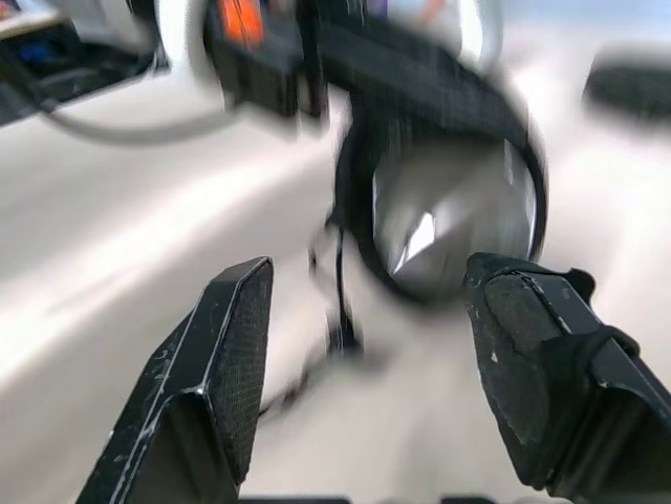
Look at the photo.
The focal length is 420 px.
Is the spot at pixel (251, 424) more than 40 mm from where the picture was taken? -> yes
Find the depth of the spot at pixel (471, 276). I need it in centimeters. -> Looks like 9.2 cm.
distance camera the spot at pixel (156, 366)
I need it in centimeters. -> Somewhere near 6.3 cm.
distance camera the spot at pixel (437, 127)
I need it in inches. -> It's 4.4 in away.
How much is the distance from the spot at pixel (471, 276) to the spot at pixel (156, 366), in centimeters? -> Best guess: 6.6 cm.
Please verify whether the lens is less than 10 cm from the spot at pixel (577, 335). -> yes
